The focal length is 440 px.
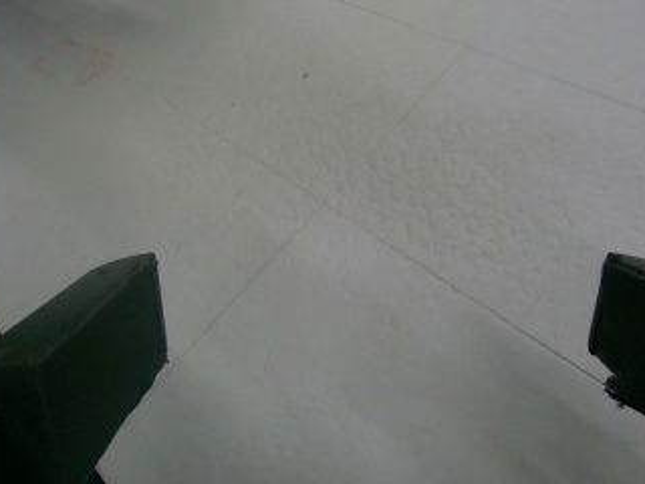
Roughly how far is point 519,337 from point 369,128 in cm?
9.3

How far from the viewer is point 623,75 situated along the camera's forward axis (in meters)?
0.16

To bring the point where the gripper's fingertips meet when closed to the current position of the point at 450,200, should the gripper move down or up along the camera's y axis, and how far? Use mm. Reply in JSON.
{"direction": "up", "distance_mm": 23}

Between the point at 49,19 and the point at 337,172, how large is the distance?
21.4 cm

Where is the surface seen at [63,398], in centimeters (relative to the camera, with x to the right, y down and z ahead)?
(-3.6, 2.2, 6.1)

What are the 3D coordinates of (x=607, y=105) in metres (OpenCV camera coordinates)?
(0.103, -0.049, 0.154)

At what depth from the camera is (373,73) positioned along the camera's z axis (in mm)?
183

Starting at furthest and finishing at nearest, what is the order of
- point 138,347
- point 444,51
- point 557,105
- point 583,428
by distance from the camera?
1. point 444,51
2. point 557,105
3. point 583,428
4. point 138,347

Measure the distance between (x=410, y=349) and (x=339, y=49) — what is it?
0.14 meters

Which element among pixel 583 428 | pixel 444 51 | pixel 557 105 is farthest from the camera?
pixel 444 51

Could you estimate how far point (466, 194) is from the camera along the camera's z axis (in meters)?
0.15

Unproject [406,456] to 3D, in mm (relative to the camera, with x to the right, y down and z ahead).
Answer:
(22, 57, 115)

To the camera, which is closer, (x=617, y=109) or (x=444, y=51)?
(x=617, y=109)

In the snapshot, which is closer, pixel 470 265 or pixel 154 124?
pixel 470 265

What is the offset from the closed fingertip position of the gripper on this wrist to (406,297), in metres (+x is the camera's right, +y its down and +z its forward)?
(0.014, 0.009, 0.024)

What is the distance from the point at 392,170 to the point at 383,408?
0.08 metres

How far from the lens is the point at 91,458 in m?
0.07

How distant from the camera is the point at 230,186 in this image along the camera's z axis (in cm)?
17.0

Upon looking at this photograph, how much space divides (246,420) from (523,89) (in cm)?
15.3

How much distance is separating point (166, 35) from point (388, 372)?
0.657 ft

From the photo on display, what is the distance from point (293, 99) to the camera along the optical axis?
185mm

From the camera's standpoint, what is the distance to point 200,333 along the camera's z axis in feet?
0.47

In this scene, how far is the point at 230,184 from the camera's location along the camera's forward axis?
0.560 ft

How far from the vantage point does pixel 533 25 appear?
0.587 ft

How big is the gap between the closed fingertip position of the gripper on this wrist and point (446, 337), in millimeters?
35

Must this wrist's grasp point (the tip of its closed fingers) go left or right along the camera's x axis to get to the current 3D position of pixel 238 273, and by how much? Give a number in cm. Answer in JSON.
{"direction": "left", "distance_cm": 4.1}

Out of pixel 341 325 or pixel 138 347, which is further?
pixel 341 325
